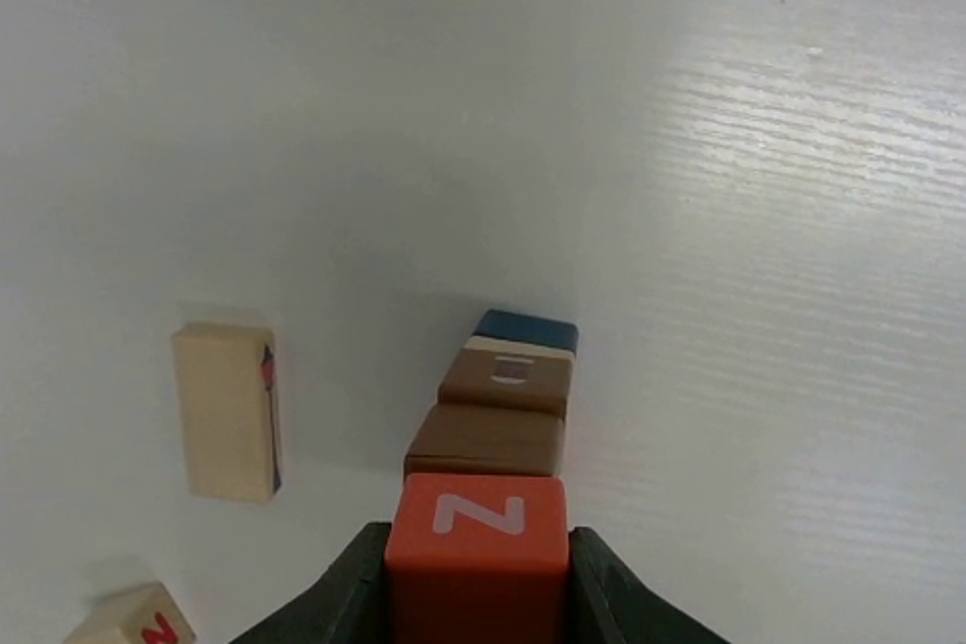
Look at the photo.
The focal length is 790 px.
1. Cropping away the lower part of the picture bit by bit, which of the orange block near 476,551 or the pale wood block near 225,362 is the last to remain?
The pale wood block.
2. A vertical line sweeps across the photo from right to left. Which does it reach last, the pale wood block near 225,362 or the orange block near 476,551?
The pale wood block.
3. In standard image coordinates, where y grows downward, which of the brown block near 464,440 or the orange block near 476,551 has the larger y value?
The orange block.
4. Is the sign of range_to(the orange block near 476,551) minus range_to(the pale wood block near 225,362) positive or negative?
Negative.
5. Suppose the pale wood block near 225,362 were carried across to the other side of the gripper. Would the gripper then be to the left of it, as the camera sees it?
Yes.
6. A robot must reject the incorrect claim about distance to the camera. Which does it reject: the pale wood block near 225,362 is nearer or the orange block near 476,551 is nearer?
The pale wood block is nearer.
